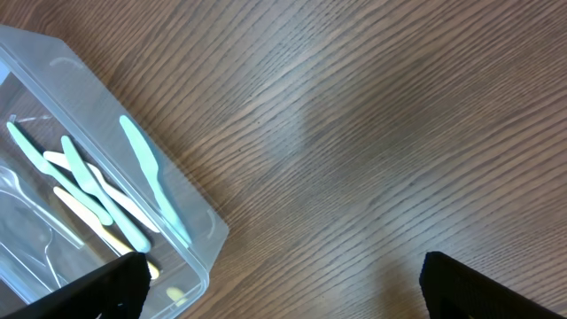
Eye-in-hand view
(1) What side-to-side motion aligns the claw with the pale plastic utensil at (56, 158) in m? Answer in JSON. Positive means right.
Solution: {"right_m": -0.283}
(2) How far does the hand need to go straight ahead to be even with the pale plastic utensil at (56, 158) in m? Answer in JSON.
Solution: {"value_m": 0.250}
